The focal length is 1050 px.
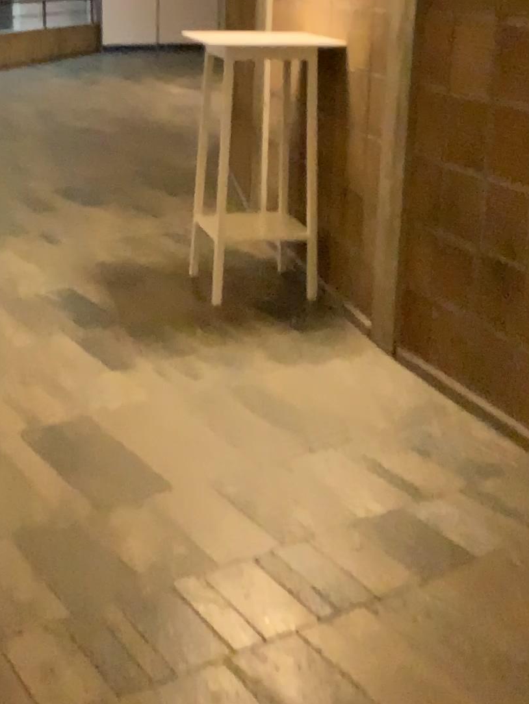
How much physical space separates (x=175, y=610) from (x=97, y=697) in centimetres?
35

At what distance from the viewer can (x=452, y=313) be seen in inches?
148

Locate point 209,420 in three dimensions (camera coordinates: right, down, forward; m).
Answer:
(-0.19, 0.23, 3.55)

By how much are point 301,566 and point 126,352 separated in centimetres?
159

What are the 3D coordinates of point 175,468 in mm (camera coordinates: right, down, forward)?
(-272, 354, 3206)

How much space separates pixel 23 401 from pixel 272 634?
1512 mm

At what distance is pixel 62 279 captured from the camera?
4.89 meters

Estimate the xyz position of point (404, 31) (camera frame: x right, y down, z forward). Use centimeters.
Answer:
(51, -117, 376)

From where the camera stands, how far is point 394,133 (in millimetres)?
3919

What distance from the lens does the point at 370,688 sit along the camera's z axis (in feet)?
7.61

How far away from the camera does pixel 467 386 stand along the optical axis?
3714mm

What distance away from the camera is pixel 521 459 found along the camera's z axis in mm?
3365

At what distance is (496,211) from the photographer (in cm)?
343

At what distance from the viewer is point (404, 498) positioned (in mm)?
3104

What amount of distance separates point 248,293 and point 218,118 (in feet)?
2.65

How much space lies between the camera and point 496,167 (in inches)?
134
